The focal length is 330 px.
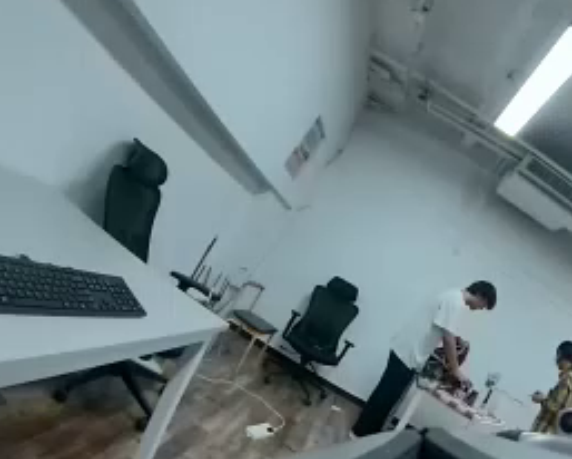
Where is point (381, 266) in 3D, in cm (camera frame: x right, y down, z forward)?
(95.5, 36.8, 334.0)

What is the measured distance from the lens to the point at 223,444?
1622 mm

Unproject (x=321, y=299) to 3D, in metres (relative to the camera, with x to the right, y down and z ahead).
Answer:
(0.328, 0.684, 3.294)

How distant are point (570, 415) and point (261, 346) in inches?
133.17

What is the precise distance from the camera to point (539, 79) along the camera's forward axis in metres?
1.578

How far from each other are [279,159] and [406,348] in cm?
176.8

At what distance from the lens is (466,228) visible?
3.197 meters

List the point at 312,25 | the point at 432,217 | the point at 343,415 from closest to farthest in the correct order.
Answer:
the point at 312,25
the point at 343,415
the point at 432,217

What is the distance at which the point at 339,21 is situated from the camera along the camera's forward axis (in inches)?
88.53

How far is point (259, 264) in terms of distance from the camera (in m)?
3.657

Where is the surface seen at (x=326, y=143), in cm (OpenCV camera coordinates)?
(36.8, -85.4, 338.2)

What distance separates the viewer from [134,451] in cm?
127.2

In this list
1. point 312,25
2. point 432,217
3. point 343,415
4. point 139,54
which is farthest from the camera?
point 432,217

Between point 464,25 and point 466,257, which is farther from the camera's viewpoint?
point 466,257

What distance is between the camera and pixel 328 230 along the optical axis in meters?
3.574

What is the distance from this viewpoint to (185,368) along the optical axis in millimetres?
1092

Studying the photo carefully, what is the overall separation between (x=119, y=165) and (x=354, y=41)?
2.050 meters

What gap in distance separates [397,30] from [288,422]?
313.9 centimetres

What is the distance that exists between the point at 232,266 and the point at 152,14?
240.0cm

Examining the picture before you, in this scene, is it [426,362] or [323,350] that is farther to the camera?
[323,350]

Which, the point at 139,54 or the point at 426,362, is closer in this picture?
the point at 139,54

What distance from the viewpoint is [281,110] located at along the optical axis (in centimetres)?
239.8

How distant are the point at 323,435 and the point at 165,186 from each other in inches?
76.66
